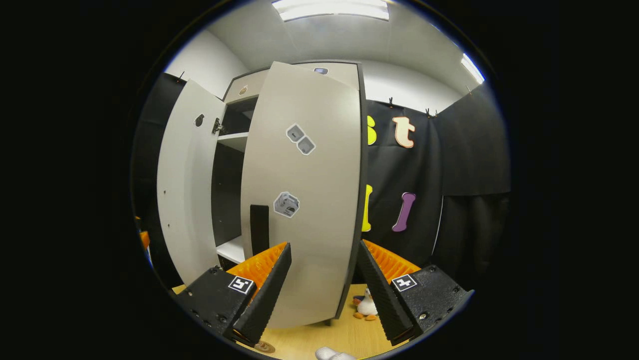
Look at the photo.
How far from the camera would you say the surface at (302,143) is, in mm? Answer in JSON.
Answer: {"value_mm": 312}
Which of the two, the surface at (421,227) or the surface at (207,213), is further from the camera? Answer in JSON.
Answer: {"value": "surface at (421,227)"}
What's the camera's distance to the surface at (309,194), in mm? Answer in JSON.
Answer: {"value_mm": 321}
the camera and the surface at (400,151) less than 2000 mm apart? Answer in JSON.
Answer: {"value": true}
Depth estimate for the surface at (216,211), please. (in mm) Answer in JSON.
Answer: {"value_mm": 432}
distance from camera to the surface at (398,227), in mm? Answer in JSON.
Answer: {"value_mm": 821}
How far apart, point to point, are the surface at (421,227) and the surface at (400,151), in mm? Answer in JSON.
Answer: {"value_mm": 587}
